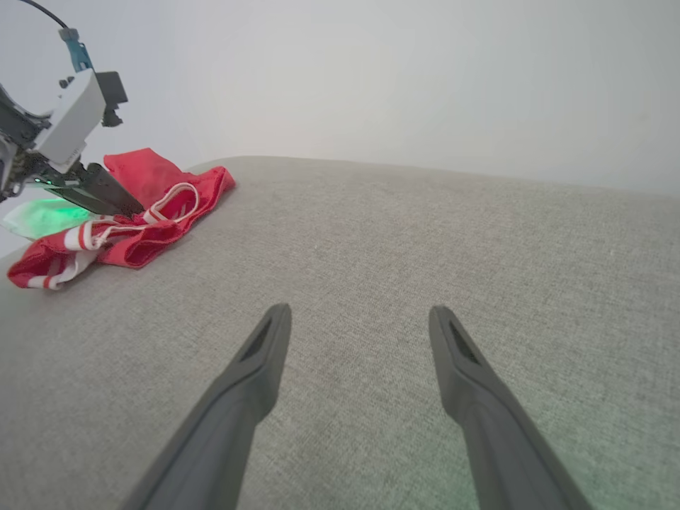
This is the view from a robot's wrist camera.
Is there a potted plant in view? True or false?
false
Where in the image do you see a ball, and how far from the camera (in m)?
The camera can't see the ball from here.
Where in the image do you see the garment, and how far from the camera (in m)?
(137, 233), 0.28 m
Tell me if point (635, 491) is nearer to the camera than 0.051 m. True or false?
false
